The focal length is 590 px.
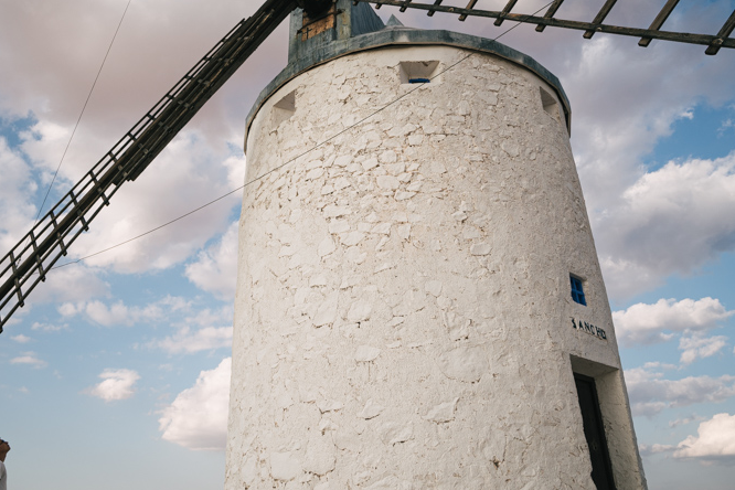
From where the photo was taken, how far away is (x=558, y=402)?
6.30 m

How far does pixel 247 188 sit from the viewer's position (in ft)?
26.5

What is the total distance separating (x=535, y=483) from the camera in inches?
232

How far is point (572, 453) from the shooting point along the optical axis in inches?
245

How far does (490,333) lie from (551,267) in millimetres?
1225

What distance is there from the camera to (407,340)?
6117 mm

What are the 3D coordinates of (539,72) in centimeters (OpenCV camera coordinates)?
(234, -239, 793)

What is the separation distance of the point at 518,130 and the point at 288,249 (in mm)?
3183

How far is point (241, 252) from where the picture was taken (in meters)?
7.85

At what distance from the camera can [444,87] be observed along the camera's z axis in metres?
7.06

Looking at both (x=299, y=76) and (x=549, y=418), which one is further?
(x=299, y=76)

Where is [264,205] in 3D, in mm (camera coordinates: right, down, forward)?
(-1348, -533, 7533)

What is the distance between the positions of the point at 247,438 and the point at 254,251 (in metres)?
2.17

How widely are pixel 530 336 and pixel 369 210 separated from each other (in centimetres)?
214

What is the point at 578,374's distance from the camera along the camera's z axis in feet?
24.3

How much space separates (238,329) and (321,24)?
4.62m

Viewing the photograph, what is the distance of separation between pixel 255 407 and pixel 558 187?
450 centimetres

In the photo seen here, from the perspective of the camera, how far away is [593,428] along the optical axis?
24.0 feet

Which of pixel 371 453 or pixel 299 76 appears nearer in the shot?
pixel 371 453

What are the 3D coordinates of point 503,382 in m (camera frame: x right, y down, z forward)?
(1.32, 1.31, 6.06)
